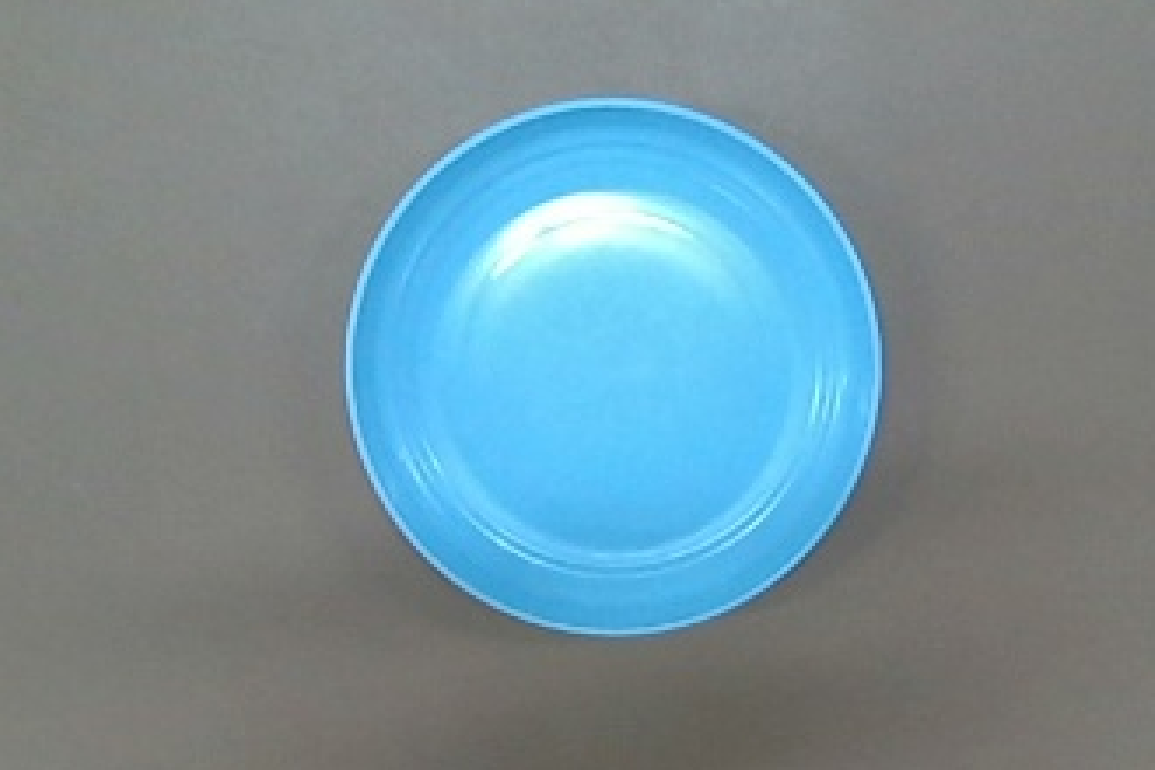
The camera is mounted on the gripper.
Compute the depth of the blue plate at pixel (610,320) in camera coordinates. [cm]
51.2 centimeters.

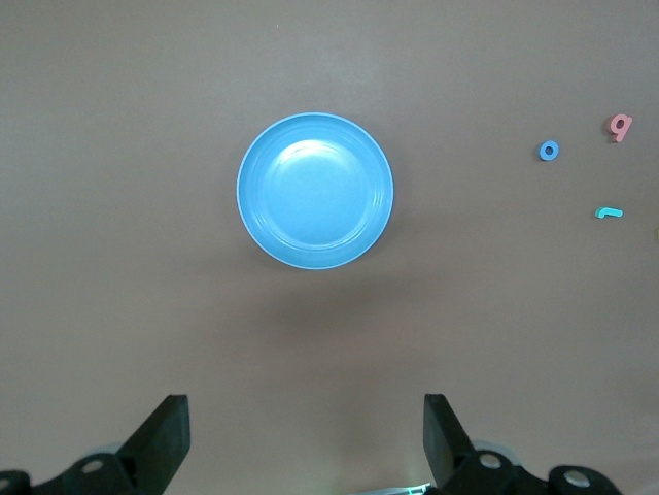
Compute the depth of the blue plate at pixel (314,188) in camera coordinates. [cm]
51.8 centimeters.

